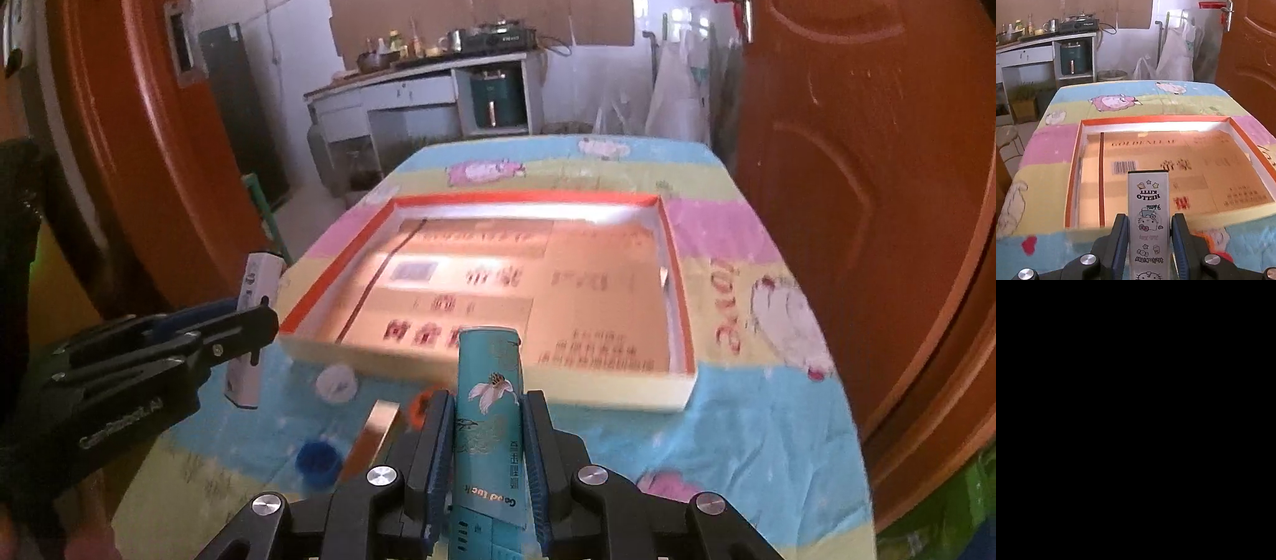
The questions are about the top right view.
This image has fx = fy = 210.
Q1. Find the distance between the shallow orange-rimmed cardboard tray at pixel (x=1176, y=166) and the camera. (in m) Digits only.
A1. 0.313

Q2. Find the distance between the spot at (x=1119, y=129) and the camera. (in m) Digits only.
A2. 0.392

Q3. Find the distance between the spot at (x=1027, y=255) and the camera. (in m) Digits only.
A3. 0.186

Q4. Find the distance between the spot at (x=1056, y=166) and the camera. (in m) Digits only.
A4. 0.311

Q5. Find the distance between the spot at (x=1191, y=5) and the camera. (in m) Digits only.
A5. 1.802

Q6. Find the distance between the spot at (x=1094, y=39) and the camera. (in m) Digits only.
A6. 1.474

